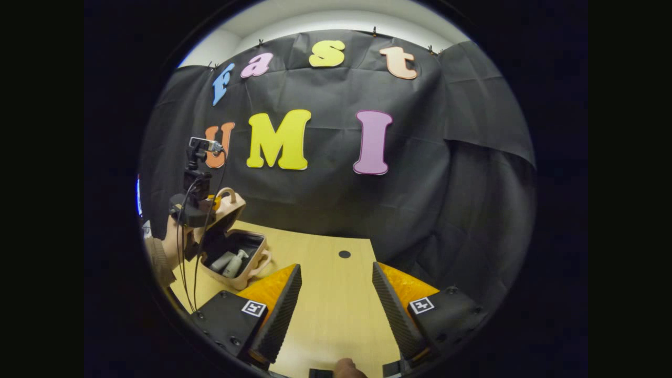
Input: Is the spot at pixel (209, 291) more in the foreground than the spot at pixel (392, 225)? Reply YES or NO.
Output: YES
Input: Out of the spot at pixel (313, 248) and the spot at pixel (322, 266), which one is the farther away? Tell me briefly.
Output: Probably the spot at pixel (313, 248).
Input: I'd like to know the distance between the spot at pixel (322, 266) and the spot at pixel (469, 240). No need to be exact. Tell me briefly.
Output: Around 706mm, point to point.
Input: Range to the spot at pixel (315, 143)? No need to be exact. Tell me briefly.
Output: It's 718mm away.
Input: In this picture, how far from the camera is the spot at pixel (385, 96)? No need to be exact. Tell me briefly.
Output: It's about 618mm away.
Input: Depth to the spot at pixel (469, 240), please. No need to be exact. Tell me briefly.
Output: That's 620mm.
